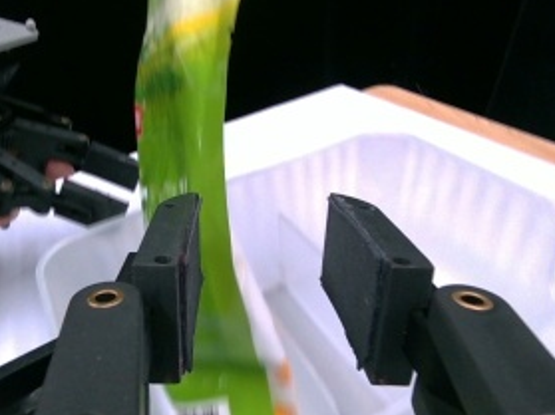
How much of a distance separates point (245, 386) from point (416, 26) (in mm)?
1416

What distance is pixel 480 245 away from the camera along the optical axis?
0.845ft

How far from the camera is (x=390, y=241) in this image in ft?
0.279

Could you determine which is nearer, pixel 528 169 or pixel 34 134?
pixel 34 134

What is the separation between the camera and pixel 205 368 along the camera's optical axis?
141mm

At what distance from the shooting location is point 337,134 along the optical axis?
1.583 feet

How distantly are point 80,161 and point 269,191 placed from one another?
0.448ft

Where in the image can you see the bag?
(189, 106)

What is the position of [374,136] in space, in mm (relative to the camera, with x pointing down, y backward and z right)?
(-46, -289, 62)

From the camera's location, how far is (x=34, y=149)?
0.895ft

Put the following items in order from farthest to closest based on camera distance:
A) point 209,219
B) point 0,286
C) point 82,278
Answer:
point 0,286, point 82,278, point 209,219

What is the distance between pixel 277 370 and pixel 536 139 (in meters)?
0.435

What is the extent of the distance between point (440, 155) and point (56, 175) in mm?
253

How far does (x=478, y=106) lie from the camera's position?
1375mm

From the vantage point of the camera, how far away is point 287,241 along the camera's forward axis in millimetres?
290

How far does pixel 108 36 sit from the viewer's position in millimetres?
865

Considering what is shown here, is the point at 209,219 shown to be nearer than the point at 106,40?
Yes

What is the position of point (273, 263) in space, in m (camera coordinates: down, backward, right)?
(0.038, -0.293, -0.003)
